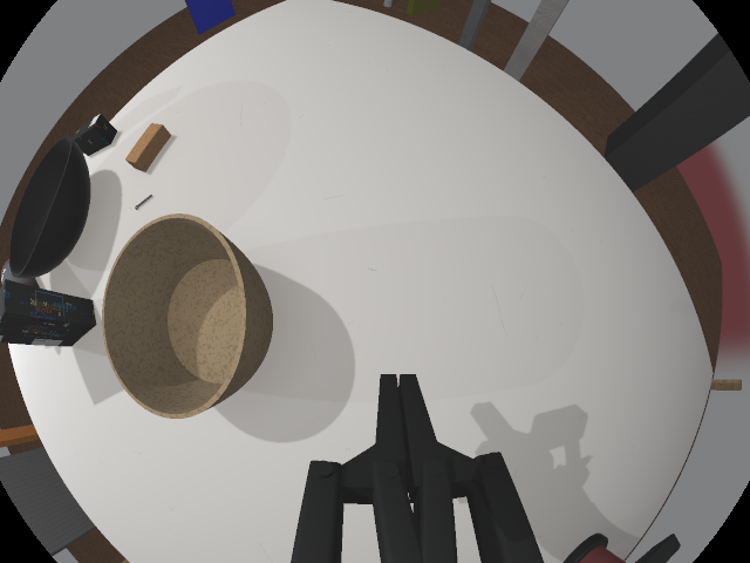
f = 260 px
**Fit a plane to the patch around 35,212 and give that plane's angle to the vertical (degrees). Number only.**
22

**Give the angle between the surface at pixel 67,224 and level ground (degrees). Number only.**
68

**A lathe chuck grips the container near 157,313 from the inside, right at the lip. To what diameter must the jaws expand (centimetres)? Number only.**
11.7

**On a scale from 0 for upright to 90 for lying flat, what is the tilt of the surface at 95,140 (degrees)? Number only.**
0

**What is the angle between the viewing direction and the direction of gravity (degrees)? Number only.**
11

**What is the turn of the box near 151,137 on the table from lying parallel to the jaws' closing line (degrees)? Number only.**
68

